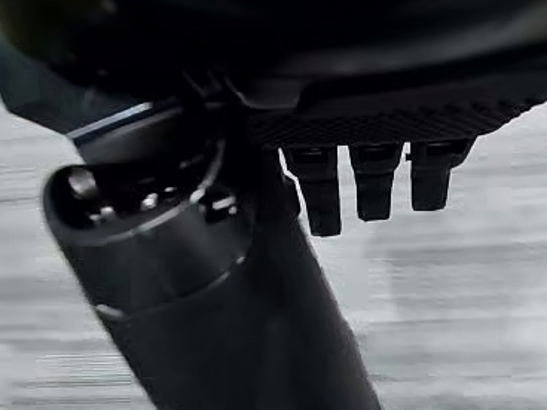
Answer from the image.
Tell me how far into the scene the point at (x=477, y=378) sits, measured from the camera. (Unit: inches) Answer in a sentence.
The point at (x=477, y=378) lies at roughly 20.5 inches from the camera.
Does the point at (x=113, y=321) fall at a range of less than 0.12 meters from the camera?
Yes
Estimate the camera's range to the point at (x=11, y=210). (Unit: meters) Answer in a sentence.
In this image, the depth of the point at (x=11, y=210) is roughly 0.826 meters.
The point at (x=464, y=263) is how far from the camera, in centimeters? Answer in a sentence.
The distance between the lens and the point at (x=464, y=263) is 57.4 centimeters.
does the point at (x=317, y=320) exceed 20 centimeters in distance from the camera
No
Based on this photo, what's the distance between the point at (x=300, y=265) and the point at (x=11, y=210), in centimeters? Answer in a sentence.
The vector from the point at (x=300, y=265) to the point at (x=11, y=210) has a length of 87.7 centimeters.
